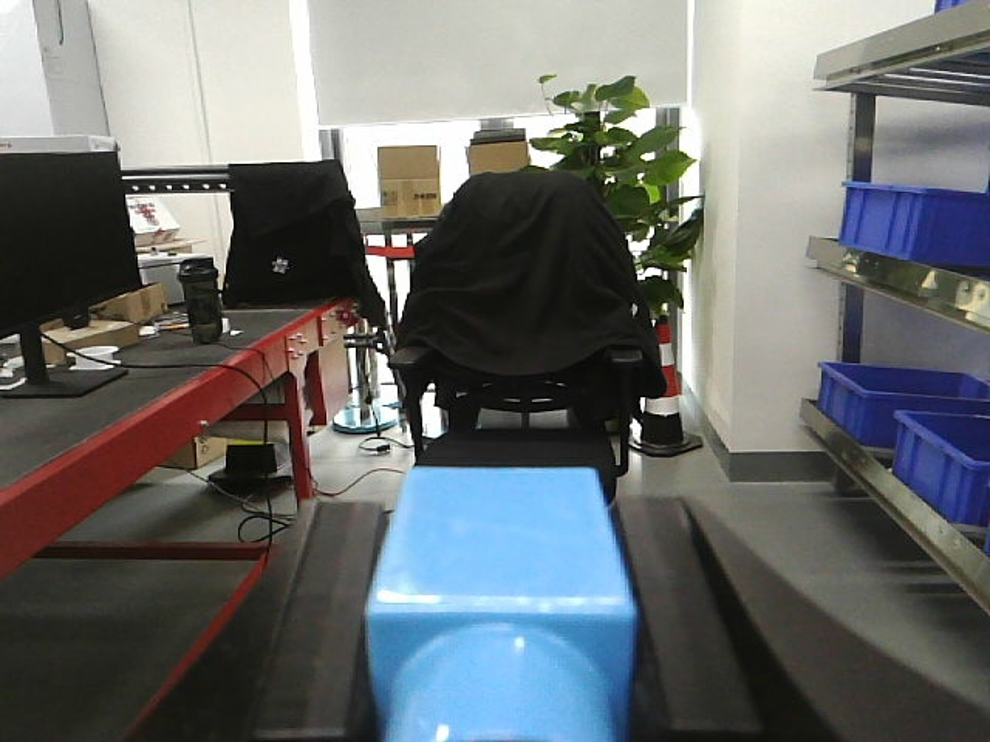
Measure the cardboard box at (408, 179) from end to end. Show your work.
Real size: about 24.6 cm
Opposite edges: (407, 147), (410, 215)
Apparent size = sqrt((410 - 407)^2 + (215 - 147)^2) = 68 px
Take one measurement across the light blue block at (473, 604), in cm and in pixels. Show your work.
Real size: about 2.8 cm
Opposite edges: (368, 604), (633, 604)
Apparent size = 633 - 368 = 265 px
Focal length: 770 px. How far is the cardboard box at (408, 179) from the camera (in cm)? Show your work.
Distance from the camera = focal length * real size / apparent size = 770 * 24.6 / 68 = 278.6 cm
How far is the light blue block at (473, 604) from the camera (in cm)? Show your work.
Distance from the camera = focal length * real size / apparent size = 770 * 2.8 / 265 = 8.1 cm
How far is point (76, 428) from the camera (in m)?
1.286
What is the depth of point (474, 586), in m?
0.082
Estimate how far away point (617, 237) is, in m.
1.947
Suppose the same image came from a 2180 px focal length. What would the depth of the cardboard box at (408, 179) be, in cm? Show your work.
Distance from the camera = focal length * real size / apparent size = 2180 * 24.6 / 68 = 788.6 cm
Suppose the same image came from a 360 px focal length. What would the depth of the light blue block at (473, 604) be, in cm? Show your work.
Distance from the camera = focal length * real size / apparent size = 360 * 2.8 / 265 = 3.8 cm
